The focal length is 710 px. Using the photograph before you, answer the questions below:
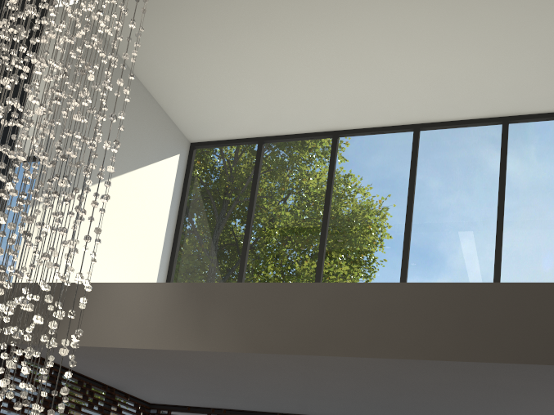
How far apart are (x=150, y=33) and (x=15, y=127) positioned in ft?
5.74

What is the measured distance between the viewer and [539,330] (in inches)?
159

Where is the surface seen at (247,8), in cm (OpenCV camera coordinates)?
(-26, -166, 646)

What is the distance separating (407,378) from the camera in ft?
15.3

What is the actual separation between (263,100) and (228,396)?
10.3 feet

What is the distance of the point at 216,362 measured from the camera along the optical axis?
195 inches

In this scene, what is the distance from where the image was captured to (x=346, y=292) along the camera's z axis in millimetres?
4555

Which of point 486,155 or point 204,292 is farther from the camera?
point 486,155

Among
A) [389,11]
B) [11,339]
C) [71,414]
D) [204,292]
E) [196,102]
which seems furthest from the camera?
[196,102]

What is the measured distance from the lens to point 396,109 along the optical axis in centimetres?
749

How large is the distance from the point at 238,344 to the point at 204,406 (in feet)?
8.31

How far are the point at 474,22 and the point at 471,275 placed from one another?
220 cm

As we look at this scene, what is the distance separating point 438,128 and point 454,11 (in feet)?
5.25

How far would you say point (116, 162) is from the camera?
23.2 ft

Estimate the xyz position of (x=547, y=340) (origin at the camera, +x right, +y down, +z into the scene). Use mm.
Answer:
(1548, 756, 4008)

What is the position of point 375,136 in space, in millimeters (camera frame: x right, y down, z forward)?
(1035, -720, 7797)

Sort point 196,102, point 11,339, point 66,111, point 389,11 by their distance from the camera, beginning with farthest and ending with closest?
point 196,102
point 389,11
point 11,339
point 66,111

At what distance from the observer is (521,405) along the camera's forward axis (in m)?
4.98

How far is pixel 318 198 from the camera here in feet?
25.2

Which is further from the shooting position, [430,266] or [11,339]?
[430,266]

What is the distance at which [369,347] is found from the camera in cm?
433

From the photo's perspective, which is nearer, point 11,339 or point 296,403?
point 11,339

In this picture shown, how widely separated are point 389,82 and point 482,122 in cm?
109
